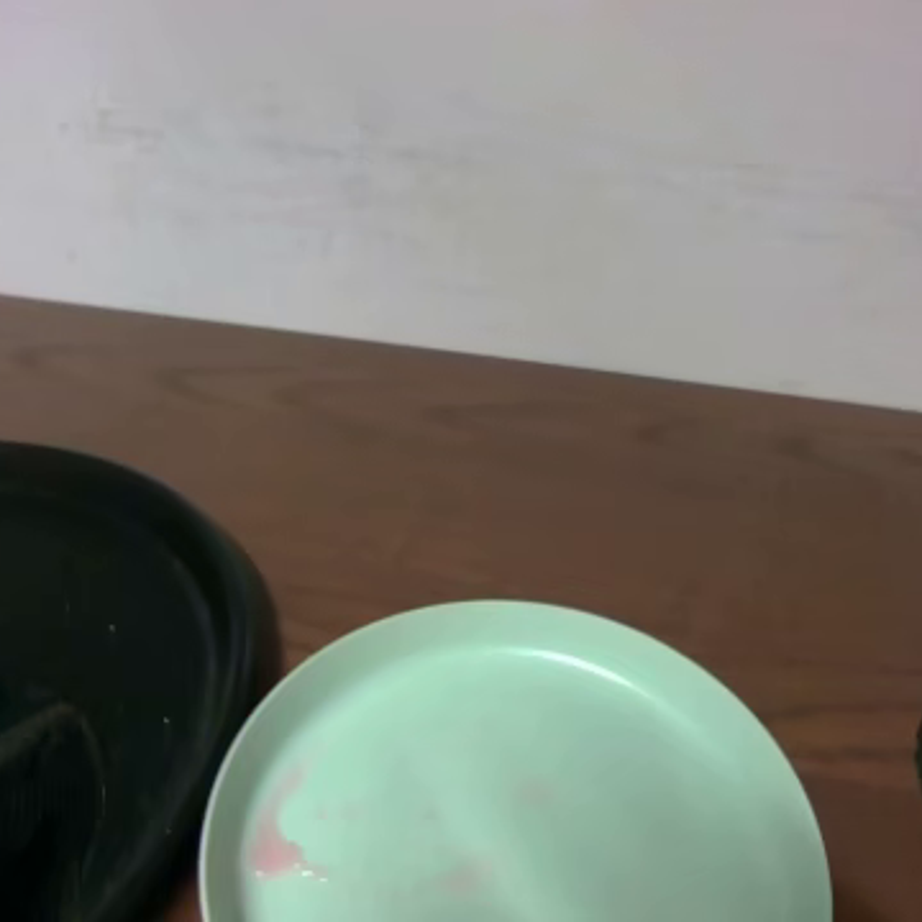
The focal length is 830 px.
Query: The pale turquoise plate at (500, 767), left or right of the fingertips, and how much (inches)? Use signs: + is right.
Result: 0.2
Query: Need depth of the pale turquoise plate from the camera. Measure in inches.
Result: 11.5
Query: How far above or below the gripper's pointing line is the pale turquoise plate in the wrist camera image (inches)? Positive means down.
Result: 5.8
